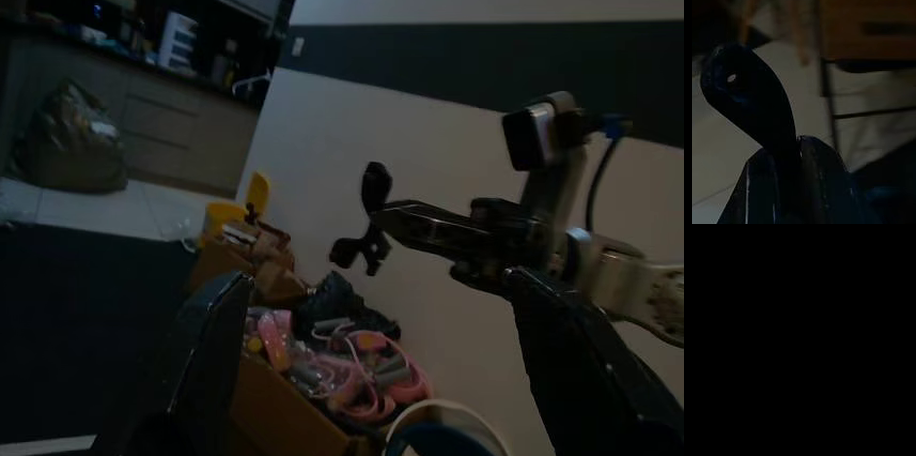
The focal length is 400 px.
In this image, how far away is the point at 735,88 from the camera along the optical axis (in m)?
0.085

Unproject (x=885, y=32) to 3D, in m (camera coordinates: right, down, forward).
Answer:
(0.172, -0.172, 0.874)

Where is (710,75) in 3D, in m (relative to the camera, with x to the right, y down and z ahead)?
(-0.020, -0.008, 0.083)

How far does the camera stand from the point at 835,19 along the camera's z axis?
0.871m

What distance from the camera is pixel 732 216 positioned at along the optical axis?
0.076 meters

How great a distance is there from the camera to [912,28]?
863 millimetres

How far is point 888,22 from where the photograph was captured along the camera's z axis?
86.1 centimetres

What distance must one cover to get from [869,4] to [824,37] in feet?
0.393

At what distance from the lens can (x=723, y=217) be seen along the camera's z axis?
8.3cm

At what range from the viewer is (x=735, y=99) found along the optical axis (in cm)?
8.6

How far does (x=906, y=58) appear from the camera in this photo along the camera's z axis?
89.6 cm

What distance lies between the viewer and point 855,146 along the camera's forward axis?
1.171 metres

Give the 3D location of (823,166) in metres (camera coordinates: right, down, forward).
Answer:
(0.004, 0.011, 0.086)
